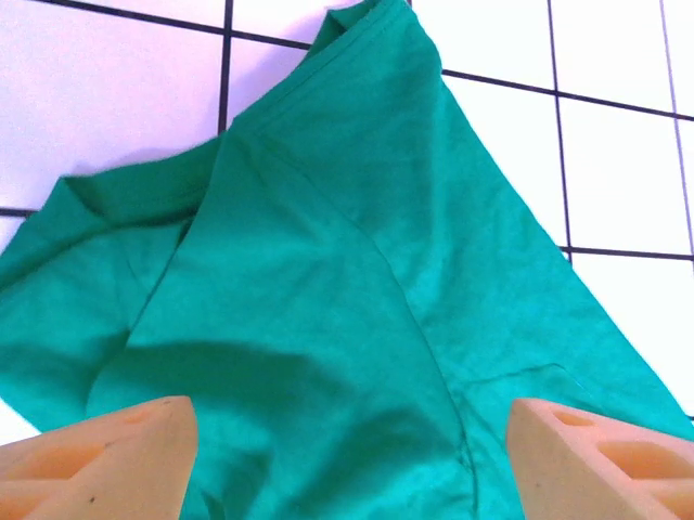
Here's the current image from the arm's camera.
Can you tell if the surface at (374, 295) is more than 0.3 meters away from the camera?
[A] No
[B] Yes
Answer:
[A]
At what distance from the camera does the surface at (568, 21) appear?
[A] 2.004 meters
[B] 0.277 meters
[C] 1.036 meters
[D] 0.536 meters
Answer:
[B]
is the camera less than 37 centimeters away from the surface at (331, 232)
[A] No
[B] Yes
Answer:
[B]
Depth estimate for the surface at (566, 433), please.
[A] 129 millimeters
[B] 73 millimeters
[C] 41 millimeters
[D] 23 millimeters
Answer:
[B]
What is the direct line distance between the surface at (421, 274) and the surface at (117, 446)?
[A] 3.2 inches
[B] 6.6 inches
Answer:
[B]
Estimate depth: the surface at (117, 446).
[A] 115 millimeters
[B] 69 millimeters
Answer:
[B]
